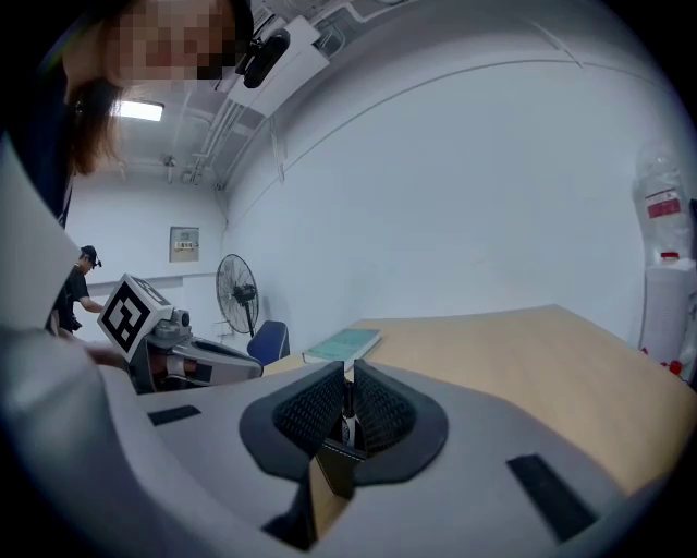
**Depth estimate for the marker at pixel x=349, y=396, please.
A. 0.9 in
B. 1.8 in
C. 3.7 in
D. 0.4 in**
C

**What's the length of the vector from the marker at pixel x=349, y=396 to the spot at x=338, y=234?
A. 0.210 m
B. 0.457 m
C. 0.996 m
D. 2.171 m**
C

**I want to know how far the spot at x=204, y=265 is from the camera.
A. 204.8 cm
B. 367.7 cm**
A

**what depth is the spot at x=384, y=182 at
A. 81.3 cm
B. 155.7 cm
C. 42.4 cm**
A

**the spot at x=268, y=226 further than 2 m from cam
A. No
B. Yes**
A

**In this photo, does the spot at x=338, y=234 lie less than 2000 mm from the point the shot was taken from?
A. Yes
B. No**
A

